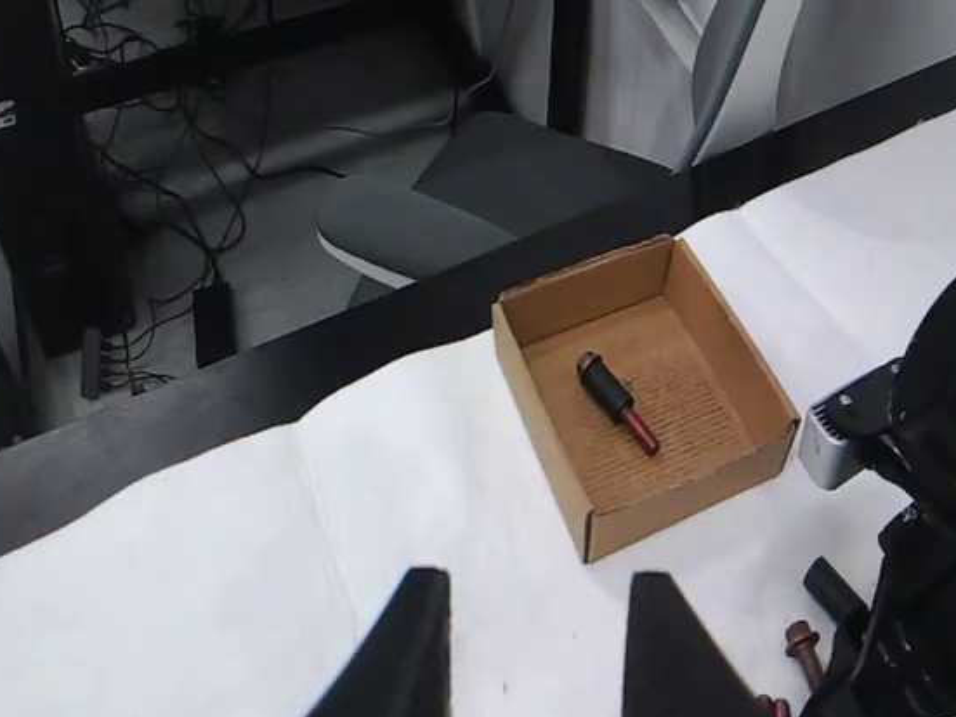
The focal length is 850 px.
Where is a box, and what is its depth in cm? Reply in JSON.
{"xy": [739, 460], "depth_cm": 48.6}
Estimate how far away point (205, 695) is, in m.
0.422
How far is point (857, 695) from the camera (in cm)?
37.7
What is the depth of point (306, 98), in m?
1.965
